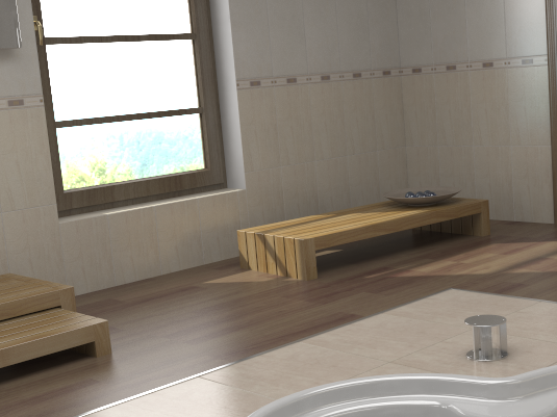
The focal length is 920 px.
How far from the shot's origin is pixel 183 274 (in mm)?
5280

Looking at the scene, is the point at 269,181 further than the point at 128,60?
Yes

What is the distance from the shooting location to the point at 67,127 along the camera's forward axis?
509 centimetres

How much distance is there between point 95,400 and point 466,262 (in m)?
2.39

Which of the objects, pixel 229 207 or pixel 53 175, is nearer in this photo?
pixel 53 175

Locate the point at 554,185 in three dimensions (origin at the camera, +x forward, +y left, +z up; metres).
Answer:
(5.76, -1.74, 0.14)

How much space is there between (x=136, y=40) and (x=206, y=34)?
49 cm

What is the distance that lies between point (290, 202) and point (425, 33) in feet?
5.11

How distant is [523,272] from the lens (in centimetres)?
454

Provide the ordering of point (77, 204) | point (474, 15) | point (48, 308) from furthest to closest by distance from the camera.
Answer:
1. point (474, 15)
2. point (77, 204)
3. point (48, 308)

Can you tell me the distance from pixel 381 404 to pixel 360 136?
348cm

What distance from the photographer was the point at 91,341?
147 inches

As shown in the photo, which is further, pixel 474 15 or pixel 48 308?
pixel 474 15

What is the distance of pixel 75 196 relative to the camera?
5.11m

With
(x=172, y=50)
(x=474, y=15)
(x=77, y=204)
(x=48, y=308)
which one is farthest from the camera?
(x=474, y=15)

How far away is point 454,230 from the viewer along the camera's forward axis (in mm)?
5798

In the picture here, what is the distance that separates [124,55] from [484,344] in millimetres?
2938

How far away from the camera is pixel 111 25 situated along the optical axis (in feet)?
17.2

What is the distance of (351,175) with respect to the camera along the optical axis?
630 cm

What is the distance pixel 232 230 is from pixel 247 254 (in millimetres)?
435

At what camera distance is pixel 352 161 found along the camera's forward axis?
6.30 metres

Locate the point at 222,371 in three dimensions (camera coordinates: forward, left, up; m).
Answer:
(3.40, 0.21, -0.60)

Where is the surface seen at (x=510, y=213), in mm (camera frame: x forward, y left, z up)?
(6061, -1541, -34)
